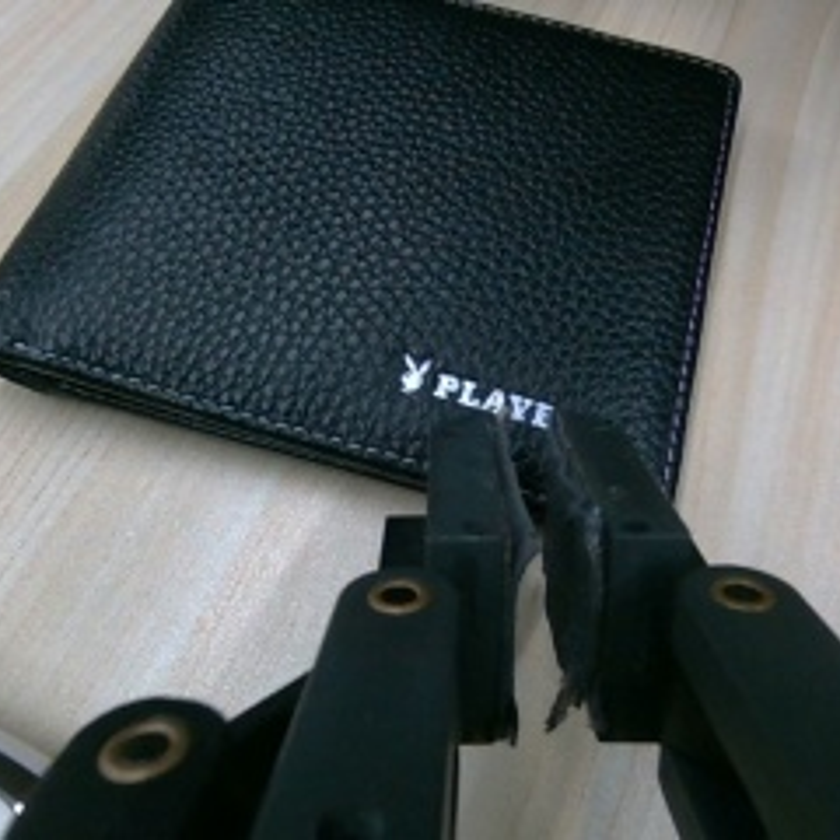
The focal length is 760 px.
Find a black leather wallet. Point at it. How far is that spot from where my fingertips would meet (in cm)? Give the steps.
Where the fingertips would meet: at (527, 470), depth ≈ 11.4 cm
Black leather wallet: at (365, 236), depth ≈ 12.7 cm
Forward = object depth − fingertip depth = 12.7 − 11.4 = 1.3 cm
Right of the fingertips ≈ -2.6 cm
Down from the fingertips ≈ -3.8 cm
Straight-line distance = √(forward² + right² + down²) = √(1.3² + (-2.6)² + (-3.8)²) = 4.8 cm
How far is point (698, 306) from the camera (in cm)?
12.7
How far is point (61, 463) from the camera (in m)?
0.125
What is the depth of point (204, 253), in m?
0.124
